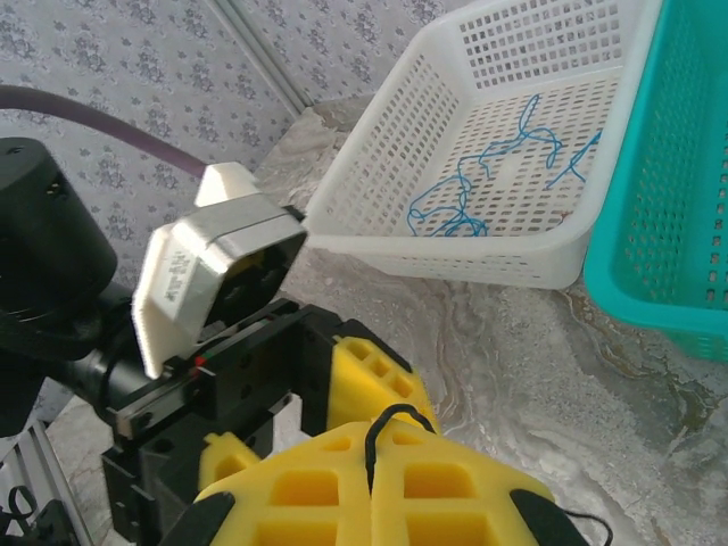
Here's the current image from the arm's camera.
**What's the z-distance of the spot at (502, 154) from the camera?
1: 47 cm
2: 198 cm
3: 404 cm
4: 97 cm**
1

**Need the farther of the spot at (323, 287) and the spot at (636, 167) from the camera.
1: the spot at (636, 167)
2: the spot at (323, 287)**
2

**i need the depth for the spot at (172, 292)
1: 23 cm
2: 14 cm**
2

**What's the range from the camera to the spot at (418, 178)?
1: 50 cm
2: 33 cm**
1

**Tell me how far into the scene the spot at (631, 425) sits, measured from the camera.
1: 13 cm
2: 27 cm
3: 19 cm**
2

